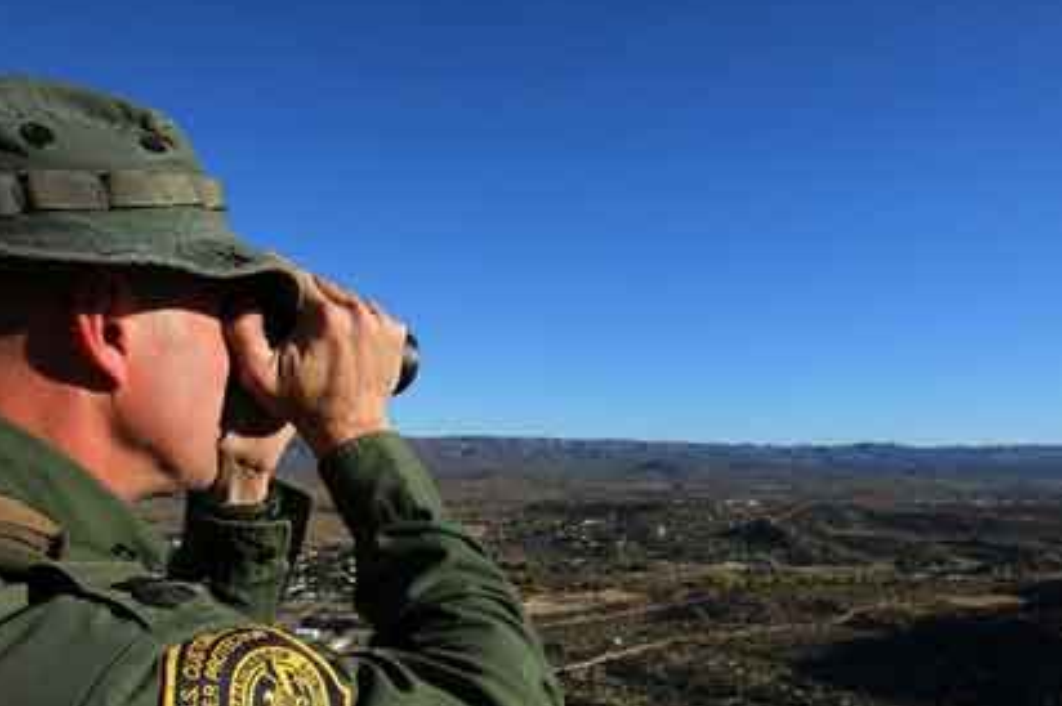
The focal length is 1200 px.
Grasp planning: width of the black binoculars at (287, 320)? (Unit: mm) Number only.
106
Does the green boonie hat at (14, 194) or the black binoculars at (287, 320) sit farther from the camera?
black binoculars
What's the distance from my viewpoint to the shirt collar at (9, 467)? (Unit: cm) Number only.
67.2
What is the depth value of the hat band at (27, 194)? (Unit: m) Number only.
0.660
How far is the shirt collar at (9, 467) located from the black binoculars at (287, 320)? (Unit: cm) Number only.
20.0
